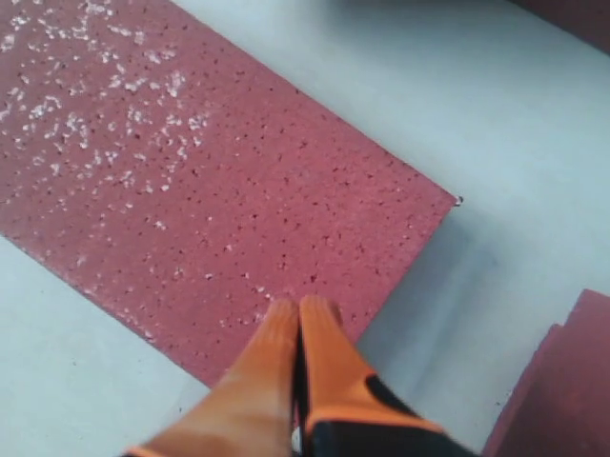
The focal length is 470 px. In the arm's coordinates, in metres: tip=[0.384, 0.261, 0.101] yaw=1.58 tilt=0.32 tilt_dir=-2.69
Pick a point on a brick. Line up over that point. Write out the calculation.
Brick: pixel (192, 172)
Where the gripper would land: (323, 277)
Offset right in the picture ≈ -0.055 m
Offset up in the picture ≈ 0.041 m
Picture right, in the arm's axes = (cos(yaw), sin(yaw)) = (cos(1.58), sin(1.58)) = (-0.009, 1.000)
Picture up, in the arm's axes = (-sin(yaw), cos(yaw)) = (-1.000, -0.009)
Move = offset right * picture right + offset up * picture up = -0.055 * (-0.009, 1.000) + 0.041 * (-1.000, -0.009) = (-0.041, -0.055) m
Goal = tip + move = (0.384, 0.261) + (-0.041, -0.055) = (0.343, 0.206) m
Length of the move = sqrt((-0.041)^2 + (-0.055)^2) = 0.069 m
Lined up before the move (within 0.02 m)? 0.069 >= 0.02, so no
